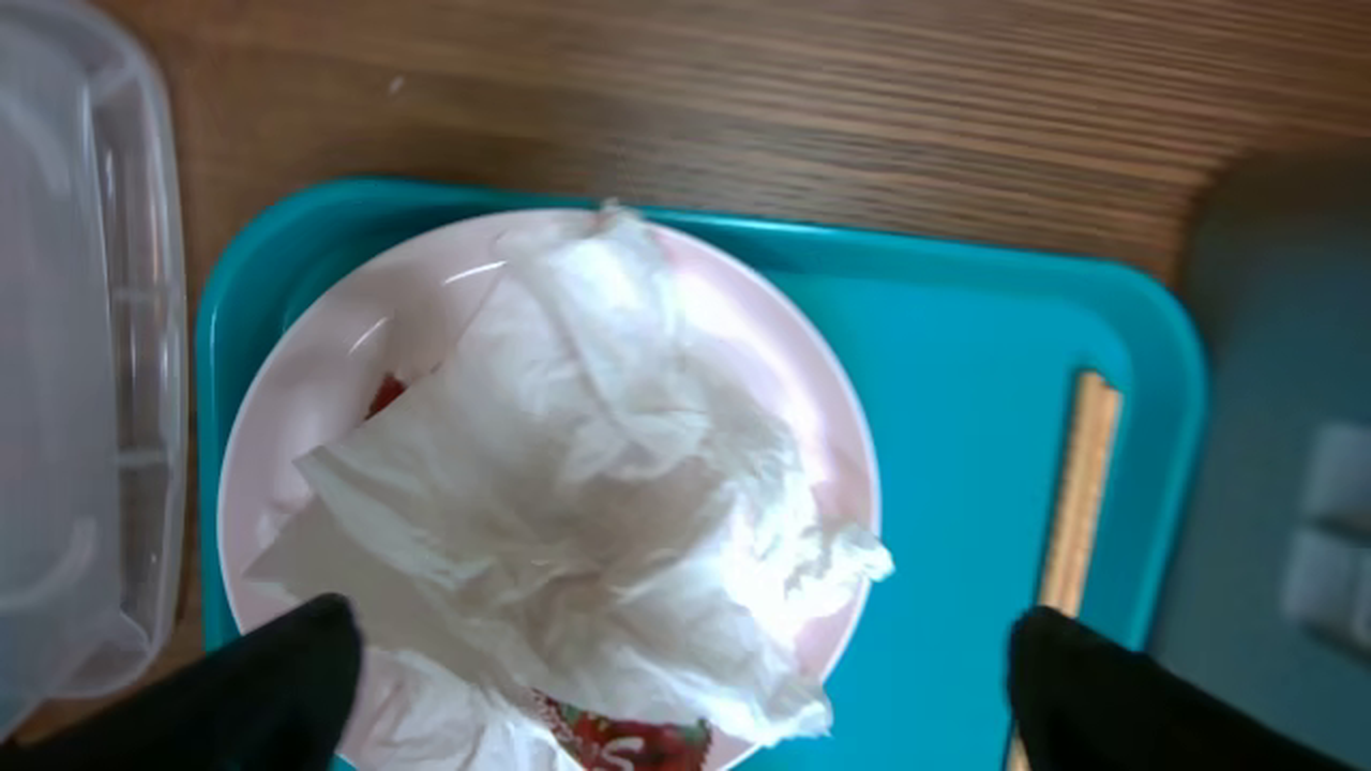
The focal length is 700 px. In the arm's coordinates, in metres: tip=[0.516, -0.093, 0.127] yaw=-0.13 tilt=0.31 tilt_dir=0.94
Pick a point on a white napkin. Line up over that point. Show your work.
White napkin: at (568, 495)
Spot straight below the gripper: (633, 447)
Offset right in the image: about -0.018 m
Offset up in the image: about -0.012 m
Image right, in the arm's axes = (cos(yaw), sin(yaw)) = (cos(-0.13), sin(-0.13)) = (0.992, -0.130)
Image up, in the arm's axes = (-sin(yaw), cos(yaw)) = (0.130, 0.992)
Move = offset right * image right + offset up * image up = -0.018 * (0.992, -0.130) + (-0.012) * (0.130, 0.992) = (-0.019, -0.010) m
Target = tip + move = (0.516, -0.093) + (-0.019, -0.010) = (0.497, -0.103) m
Distance to move = sqrt((-0.019)^2 + (-0.010)^2) = 0.021 m
Lined up to begin with (within 0.02 m)? 0.021 >= 0.02, so no
